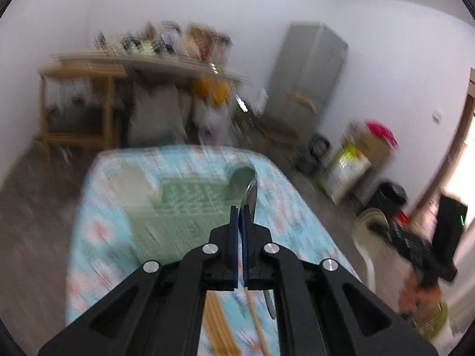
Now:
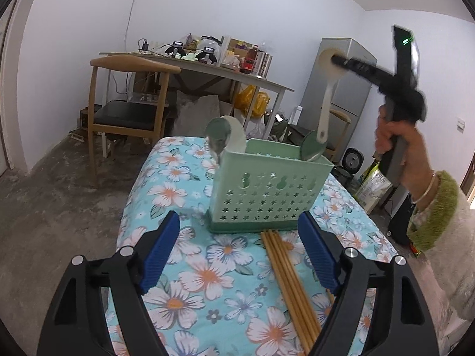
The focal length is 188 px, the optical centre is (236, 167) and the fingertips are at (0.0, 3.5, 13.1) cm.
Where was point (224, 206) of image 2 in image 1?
[140, 247]
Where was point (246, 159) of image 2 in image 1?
[144, 220]
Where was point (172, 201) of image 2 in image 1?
[102, 239]
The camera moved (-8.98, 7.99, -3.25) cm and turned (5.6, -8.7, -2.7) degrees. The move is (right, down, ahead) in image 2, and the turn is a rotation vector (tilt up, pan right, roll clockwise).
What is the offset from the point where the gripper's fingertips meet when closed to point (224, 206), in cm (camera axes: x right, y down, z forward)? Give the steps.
In image 1: (140, 247)
Lens distortion: too large to triangulate
Depth by eye: about 26.4 cm
Right of the camera = (x - centre x) * depth / focal length = (224 - 236) * 26.4 / 188 = -1.7 cm
Down from the camera = (y - centre y) * depth / focal length = (206 - 167) * 26.4 / 188 = 5.5 cm
Offset = (right, down, depth) - fingertips = (-1.7, 5.5, 26.4) - (0.0, 3.5, 13.1) = (-1.7, 2.0, 13.3) cm
Between the fingers? no
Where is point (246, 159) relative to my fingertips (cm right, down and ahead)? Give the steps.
In image 1: (144, 220)
Lens distortion: too large to triangulate
Depth by eye: about 23.1 cm
Right of the camera = (x - centre x) * depth / focal length = (246 - 236) * 23.1 / 188 = 1.2 cm
Down from the camera = (y - centre y) * depth / focal length = (159 - 167) * 23.1 / 188 = -1.0 cm
Offset = (right, down, depth) - fingertips = (1.2, -1.0, 23.1) - (0.0, 3.5, 13.1) = (1.2, -4.5, 10.0) cm
Between the fingers? no
